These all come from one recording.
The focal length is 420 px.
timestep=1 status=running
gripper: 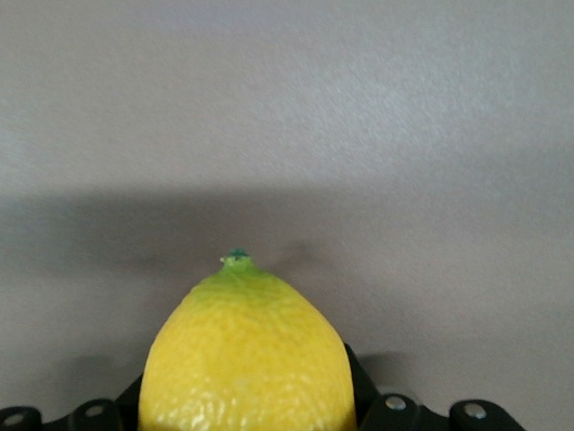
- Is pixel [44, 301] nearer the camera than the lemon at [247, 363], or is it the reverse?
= lemon at [247, 363]
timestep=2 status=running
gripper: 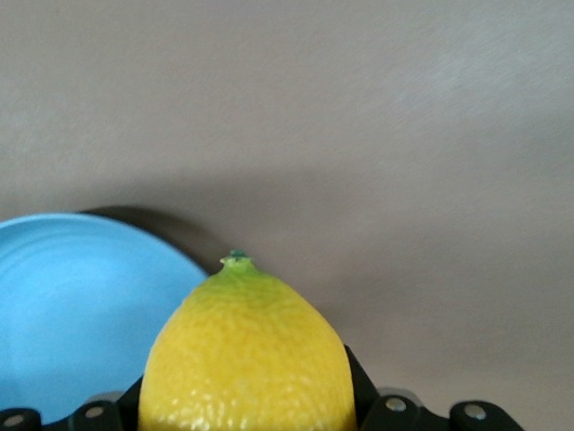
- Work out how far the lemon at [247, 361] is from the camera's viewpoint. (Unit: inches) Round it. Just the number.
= 4
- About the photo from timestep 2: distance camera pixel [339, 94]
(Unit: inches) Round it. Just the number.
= 8
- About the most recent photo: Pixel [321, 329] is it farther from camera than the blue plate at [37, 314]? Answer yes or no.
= No.
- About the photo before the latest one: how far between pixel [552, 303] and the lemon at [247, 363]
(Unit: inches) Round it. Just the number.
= 5
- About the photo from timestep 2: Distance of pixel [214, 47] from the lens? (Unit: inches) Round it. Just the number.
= 8
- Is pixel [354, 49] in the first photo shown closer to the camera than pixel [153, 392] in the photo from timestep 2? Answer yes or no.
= No.
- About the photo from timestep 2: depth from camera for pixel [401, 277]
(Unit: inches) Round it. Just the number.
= 9
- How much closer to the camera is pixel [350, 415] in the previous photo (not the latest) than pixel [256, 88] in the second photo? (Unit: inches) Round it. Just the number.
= 4
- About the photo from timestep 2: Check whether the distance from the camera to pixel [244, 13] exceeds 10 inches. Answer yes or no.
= No.
